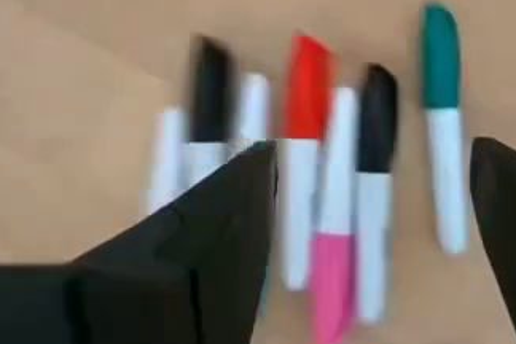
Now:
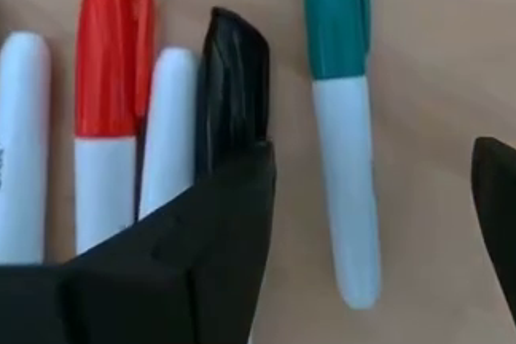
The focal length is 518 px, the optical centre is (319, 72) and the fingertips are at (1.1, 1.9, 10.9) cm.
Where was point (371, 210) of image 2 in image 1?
[462, 191]
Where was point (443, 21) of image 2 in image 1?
[509, 75]
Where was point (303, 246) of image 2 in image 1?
[416, 212]
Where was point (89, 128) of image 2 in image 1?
[294, 133]
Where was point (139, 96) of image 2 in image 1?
[323, 115]
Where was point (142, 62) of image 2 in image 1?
[326, 95]
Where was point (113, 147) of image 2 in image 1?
[306, 144]
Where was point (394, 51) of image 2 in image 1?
[477, 93]
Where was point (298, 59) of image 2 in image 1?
[416, 96]
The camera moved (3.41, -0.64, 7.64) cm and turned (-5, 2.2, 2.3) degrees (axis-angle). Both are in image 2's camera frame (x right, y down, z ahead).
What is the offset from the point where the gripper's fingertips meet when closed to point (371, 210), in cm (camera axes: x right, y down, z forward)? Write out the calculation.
In image 1: (462, 191)
Lens distortion: small
With the camera's turn undone = (462, 191) rotated by (5, -2.2, -2.3) degrees = (442, 138)
Shift in y = 138 - 210 = -72 px
Pixels from centre = 138 - 72 = 66 px
Depth = (focal length * move down - pixels from centre * move ahead) / shift = (518 * (-0.64) - 66 * 7.64) / (-72) = (-331.52 - 504.24) / (-72) = -835.76 / (-72) = 11.6 cm
Right of the camera = (x - centre x) * depth / focal length = (371 - 319) * 11.6 / 518 = 1.2 cm
Down from the camera = (y - centre y) * depth / focal length = (210 - 72) * 11.6 / 518 = 3.1 cm
From the fingertips = (right, down, depth) - fingertips = (1.2, 3.1, 11.6) - (1.1, 1.9, 10.9) = (0.1, 1.2, 0.7) cm
Between the fingers? maybe
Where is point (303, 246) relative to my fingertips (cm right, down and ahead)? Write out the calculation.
In image 1: (416, 212)
Lens distortion: small
With the camera's turn undone = (416, 212) rotated by (5, -2.2, -2.3) degrees = (398, 160)
Shift in x = 398 - 303 = 95 px
Pixels from centre = 398 - 319 = 79 px
Depth = (focal length * move right - pixels from centre * move ahead) / shift = (518 * 3.41 - 79 * 7.64) / 95 = (1766.38 - 603.56) / 95 = 1162.82 / 95 = 12.2 cm
Right of the camera = (x - centre x) * depth / focal length = (303 - 319) * 12.2 / 518 = -0.4 cm
Down from the camera = (y - centre y) * depth / focal length = (246 - 72) * 12.2 / 518 = 4.1 cm
From the fingertips = (right, down, depth) - fingertips = (-0.4, 4.1, 12.2) - (1.1, 1.9, 10.9) = (-1.5, 2.2, 1.3) cm
Between the fingers? no
